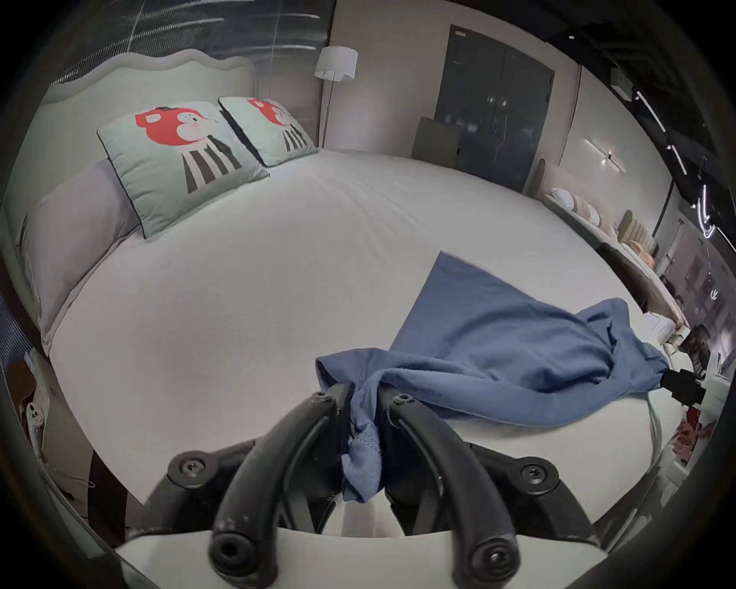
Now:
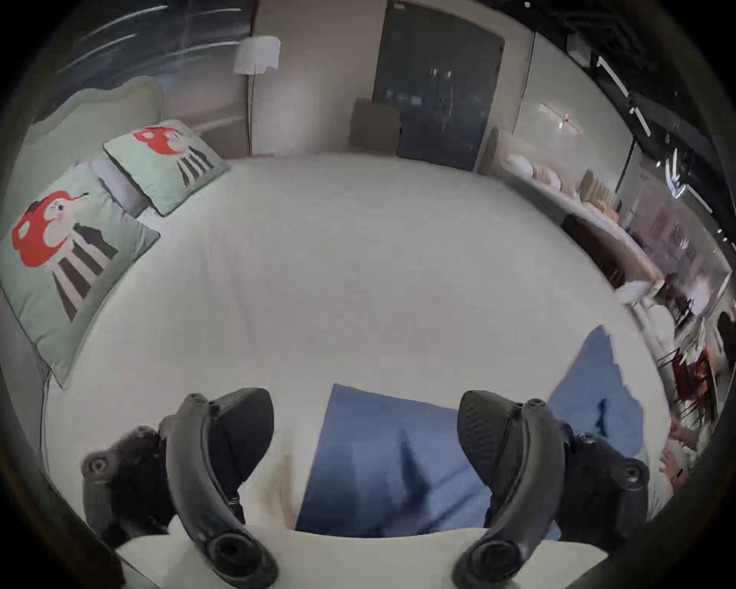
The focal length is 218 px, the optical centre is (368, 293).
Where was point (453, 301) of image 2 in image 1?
[496, 236]
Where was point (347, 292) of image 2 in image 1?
[429, 215]
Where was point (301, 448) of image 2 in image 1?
[406, 260]
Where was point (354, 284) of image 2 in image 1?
[433, 214]
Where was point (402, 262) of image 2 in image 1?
[462, 214]
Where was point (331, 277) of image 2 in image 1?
[418, 208]
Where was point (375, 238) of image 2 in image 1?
[443, 201]
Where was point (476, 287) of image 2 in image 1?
[511, 237]
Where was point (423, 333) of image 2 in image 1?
[477, 240]
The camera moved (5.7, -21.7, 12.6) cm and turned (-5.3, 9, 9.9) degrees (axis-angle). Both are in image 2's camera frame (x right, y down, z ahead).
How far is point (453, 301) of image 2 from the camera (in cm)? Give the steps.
In image 1: (496, 236)
Lens distortion: too large to triangulate
Estimated depth ≈ 31.1 cm
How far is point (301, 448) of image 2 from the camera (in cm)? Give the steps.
In image 1: (406, 260)
Lens distortion: too large to triangulate
Estimated depth ≈ 16.2 cm
